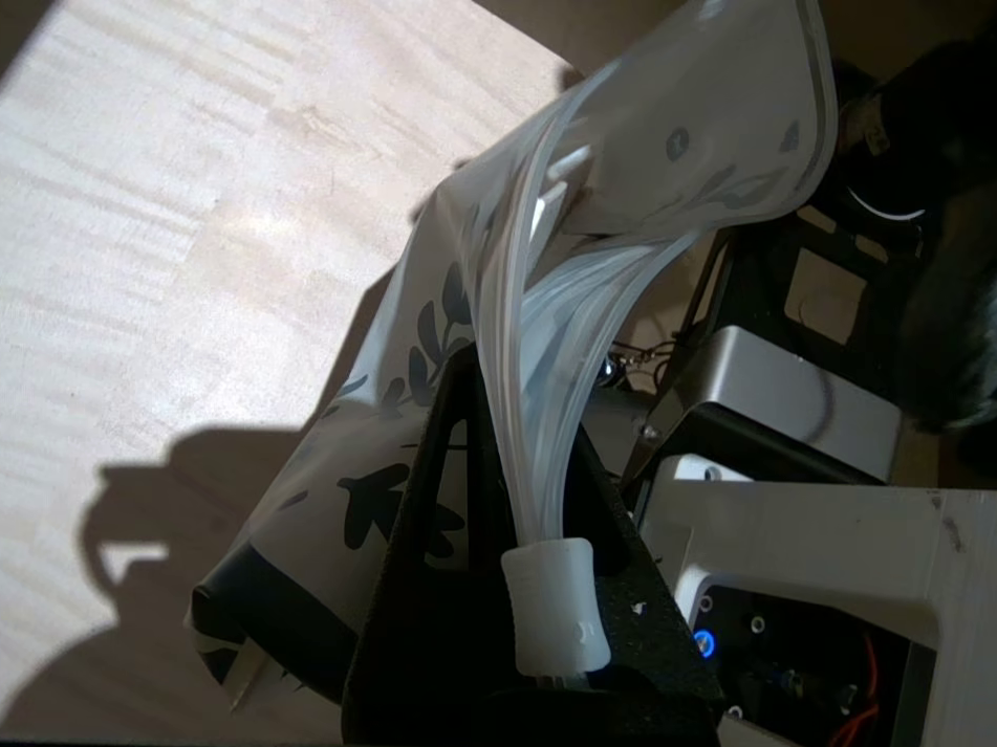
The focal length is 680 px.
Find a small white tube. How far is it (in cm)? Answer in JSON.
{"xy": [546, 567], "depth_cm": 6.4}
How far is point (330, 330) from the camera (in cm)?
25.1
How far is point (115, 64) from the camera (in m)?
0.239
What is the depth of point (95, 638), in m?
0.215
